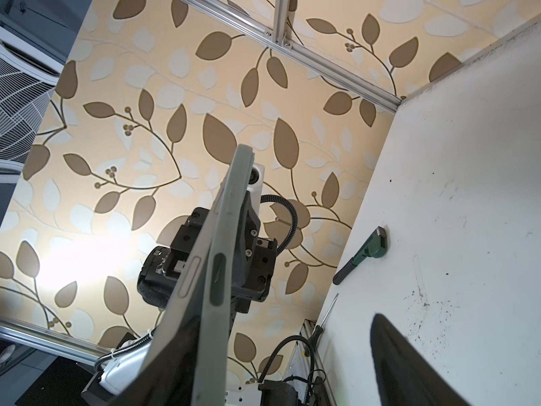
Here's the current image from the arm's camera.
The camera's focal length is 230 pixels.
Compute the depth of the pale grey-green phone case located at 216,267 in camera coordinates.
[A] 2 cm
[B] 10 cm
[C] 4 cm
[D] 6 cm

B

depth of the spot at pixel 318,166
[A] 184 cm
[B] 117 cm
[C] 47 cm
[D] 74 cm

D

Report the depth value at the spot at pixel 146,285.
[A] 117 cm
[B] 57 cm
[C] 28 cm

C

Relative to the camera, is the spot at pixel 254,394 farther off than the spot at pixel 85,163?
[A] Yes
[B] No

B

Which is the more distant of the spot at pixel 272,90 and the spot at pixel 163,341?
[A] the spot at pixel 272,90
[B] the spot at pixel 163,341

A

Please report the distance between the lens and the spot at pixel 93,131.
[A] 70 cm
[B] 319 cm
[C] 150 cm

A

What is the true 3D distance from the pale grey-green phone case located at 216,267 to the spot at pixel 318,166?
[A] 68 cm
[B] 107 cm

A

